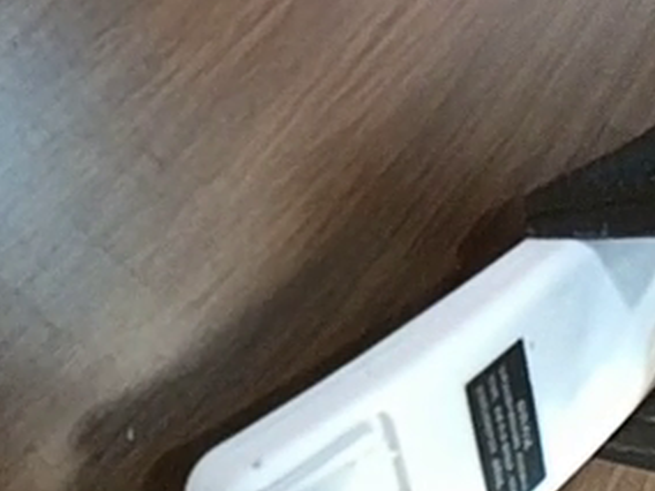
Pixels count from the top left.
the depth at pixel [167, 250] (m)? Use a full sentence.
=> Looking through the camera, pixel [167, 250] is about 0.140 metres away.
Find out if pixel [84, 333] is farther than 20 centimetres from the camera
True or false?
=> False.
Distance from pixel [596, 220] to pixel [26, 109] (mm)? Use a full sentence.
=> The 3D distance between pixel [26, 109] and pixel [596, 220] comes to 110 millimetres.
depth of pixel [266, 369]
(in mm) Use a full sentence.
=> The camera is separated from pixel [266, 369] by 150 millimetres.
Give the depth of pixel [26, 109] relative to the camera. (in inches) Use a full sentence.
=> Measured from the camera, pixel [26, 109] is 5.0 inches away.
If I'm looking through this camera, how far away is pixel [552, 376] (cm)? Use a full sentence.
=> Along the camera's viewing axis, pixel [552, 376] is 15.2 centimetres out.
